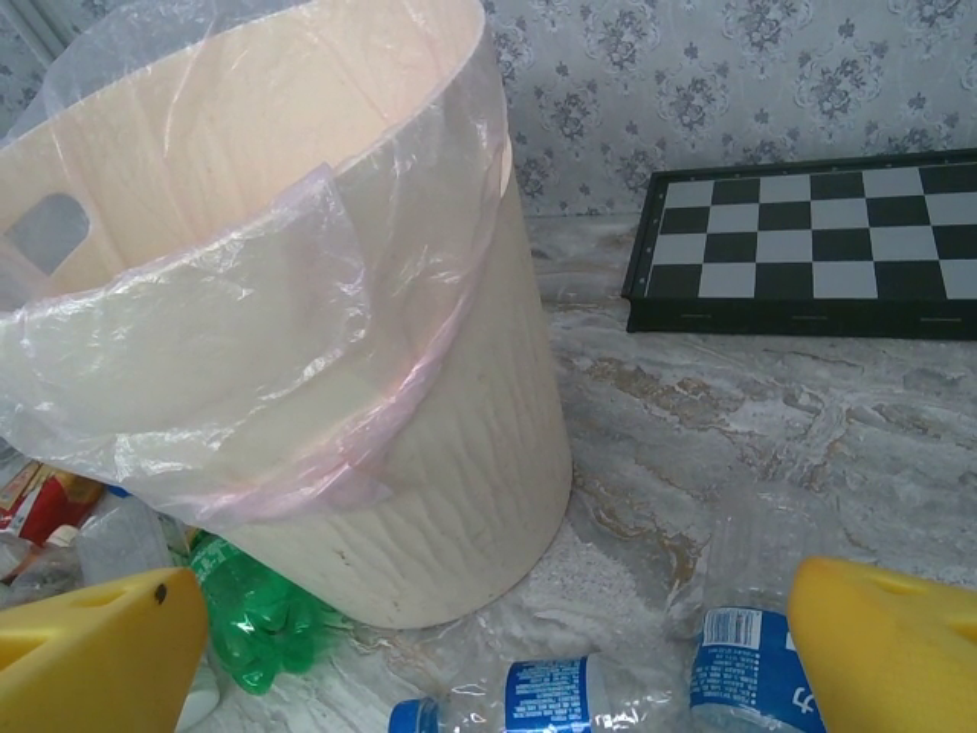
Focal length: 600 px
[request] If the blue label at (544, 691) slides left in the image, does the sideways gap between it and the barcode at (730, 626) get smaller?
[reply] no
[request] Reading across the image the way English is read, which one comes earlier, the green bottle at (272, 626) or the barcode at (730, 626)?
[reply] the green bottle
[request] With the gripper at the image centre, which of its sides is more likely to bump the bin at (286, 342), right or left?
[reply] left
